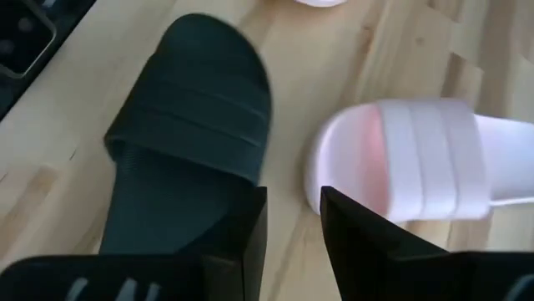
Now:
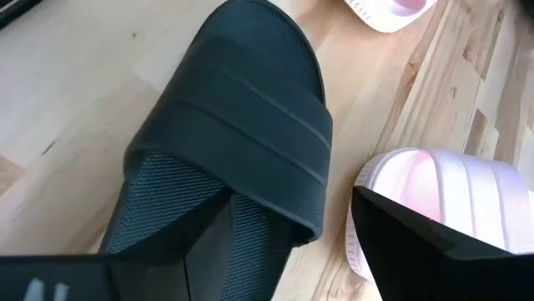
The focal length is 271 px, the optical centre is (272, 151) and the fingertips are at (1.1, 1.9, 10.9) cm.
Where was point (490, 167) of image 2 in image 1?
[438, 107]
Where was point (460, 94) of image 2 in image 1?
[428, 43]
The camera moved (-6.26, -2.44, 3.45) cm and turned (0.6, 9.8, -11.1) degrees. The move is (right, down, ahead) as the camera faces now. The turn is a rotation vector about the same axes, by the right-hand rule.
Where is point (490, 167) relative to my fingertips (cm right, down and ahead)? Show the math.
Same point in image 1: (438, 107)
Lens distortion: small
With the camera's turn undone = (438, 107) rotated by (-0.6, -9.8, 11.1) degrees = (384, 139)
Disparity in x = 384 - 490 = -106 px
Pixels from centre = 384 - 272 = 112 px
Depth = (focal length * move right - pixels from centre * move ahead) / disparity = (271 * (-6.26) - 112 * 3.45) / (-106) = (-1696.46 - 386.4) / (-106) = -2082.86 / (-106) = 19.6 cm
Right of the camera: about 15.9 cm
Down from the camera: about 1.2 cm
Offset = (right, down, depth) - fingertips = (15.9, 1.2, 19.6) - (1.1, 1.9, 10.9) = (14.8, -0.7, 8.7) cm
Is that point where the fingertips would close? no
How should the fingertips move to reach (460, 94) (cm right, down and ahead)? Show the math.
Same point in image 1: (428, 43)
Lens distortion: small
With the camera's turn undone = (428, 43) rotated by (-0.6, -9.8, 11.1) degrees = (387, 80)
Disparity in x = 387 - 460 = -73 px
Pixels from centre = 387 - 272 = 115 px
Depth = (focal length * move right - pixels from centre * move ahead) / disparity = (271 * (-6.26) - 115 * 3.45) / (-73) = (-1696.46 - 396.75) / (-73) = -2093.21 / (-73) = 28.7 cm
Right of the camera: about 20.2 cm
Down from the camera: about -6.2 cm
Offset = (right, down, depth) - fingertips = (20.2, -6.2, 28.7) - (1.1, 1.9, 10.9) = (19.1, -8.1, 17.8) cm
Is that point where the fingertips would close? no
